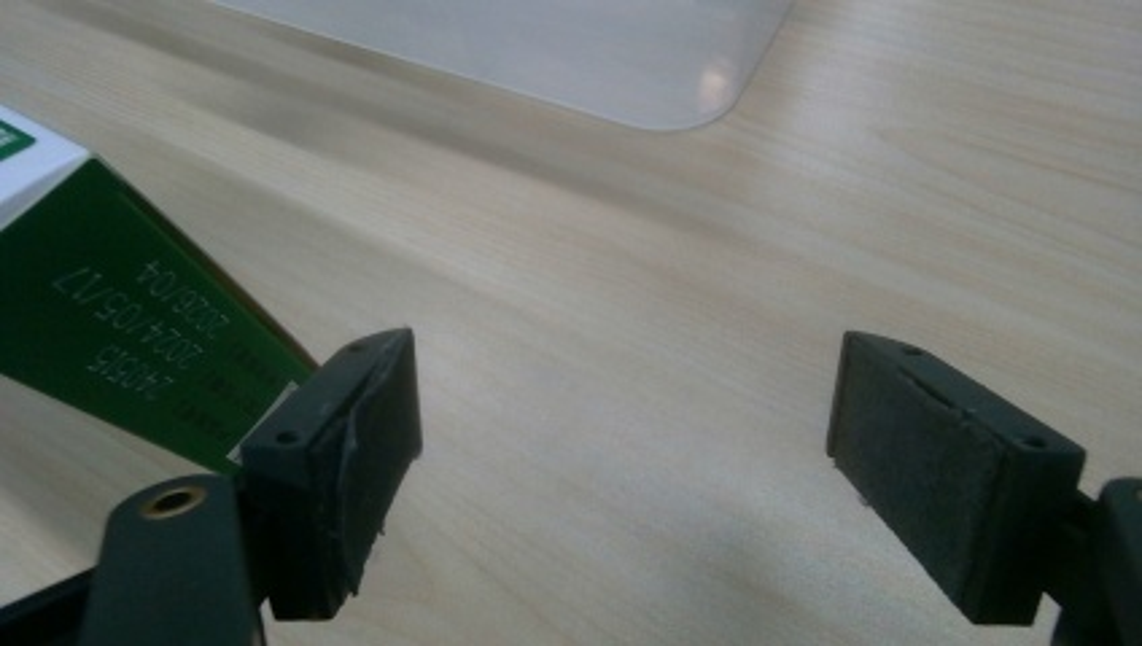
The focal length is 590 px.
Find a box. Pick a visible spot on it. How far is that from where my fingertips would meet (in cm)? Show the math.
Where the fingertips would meet: pixel (616, 357), depth ≈ 11.2 cm
Box: pixel (136, 335), depth ≈ 8.6 cm
Ahead = object depth - fingertip depth = 8.6 - 11.2 = -2.6 cm
Right of the fingertips ≈ -7.3 cm
Down from the fingertips ≈ -0.5 cm
Straight-line distance = sqrt(ahead^2 + right^2 + down^2) = sqrt((-2.6)^2 + (-7.3)^2 + (-0.5)^2) = 7.8 cm
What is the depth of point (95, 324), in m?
0.08
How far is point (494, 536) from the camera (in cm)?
13.6
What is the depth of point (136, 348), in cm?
8.7
